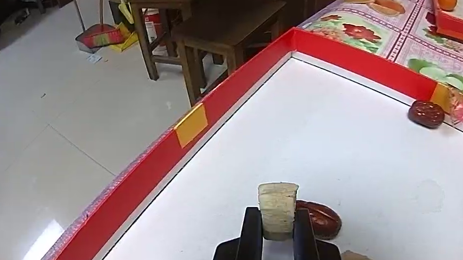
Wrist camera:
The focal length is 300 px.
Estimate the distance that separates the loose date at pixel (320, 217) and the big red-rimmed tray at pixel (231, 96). They're about 101 mm apart.
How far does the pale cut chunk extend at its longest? Maybe 25 mm.
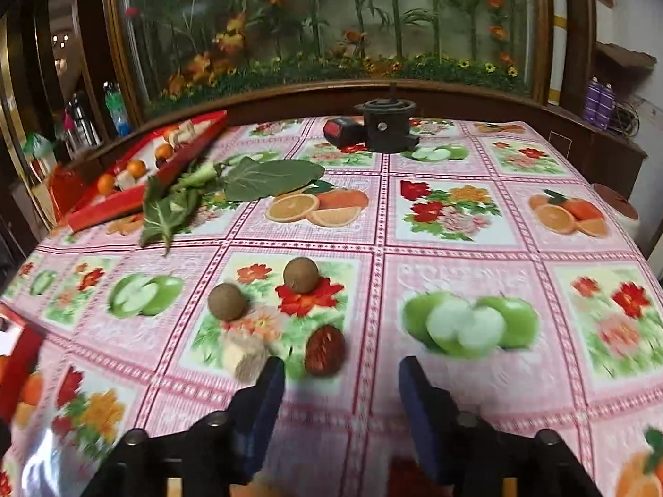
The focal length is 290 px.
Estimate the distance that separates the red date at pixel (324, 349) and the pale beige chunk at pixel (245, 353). They're about 38 mm apart.
